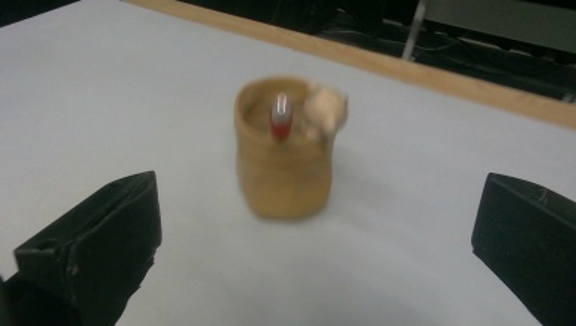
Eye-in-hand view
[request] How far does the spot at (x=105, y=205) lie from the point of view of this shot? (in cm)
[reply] 6.5 cm
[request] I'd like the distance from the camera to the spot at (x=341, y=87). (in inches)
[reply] 15.2 in
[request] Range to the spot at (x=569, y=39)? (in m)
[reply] 1.404 m
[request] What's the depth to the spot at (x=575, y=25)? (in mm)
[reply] 1368 mm
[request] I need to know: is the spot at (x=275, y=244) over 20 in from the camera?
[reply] no
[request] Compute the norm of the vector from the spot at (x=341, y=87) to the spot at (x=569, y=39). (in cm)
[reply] 159.9 cm
